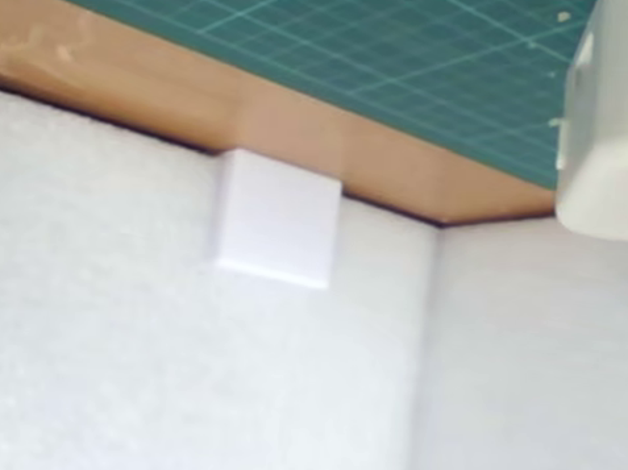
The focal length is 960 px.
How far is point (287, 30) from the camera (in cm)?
36.3
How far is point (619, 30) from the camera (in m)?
0.28
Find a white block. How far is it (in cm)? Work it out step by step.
Location: (275, 219)
Opposite edges: (265, 276), (285, 164)
Apparent size = √((285 - 265)² + (276 - 164)²) = 114 px
Real size ≈ 6.4 cm
Distance = focal length × real size / apparent size = 960 × 6.4 / 114 = 53.9 cm
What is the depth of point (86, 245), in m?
0.48
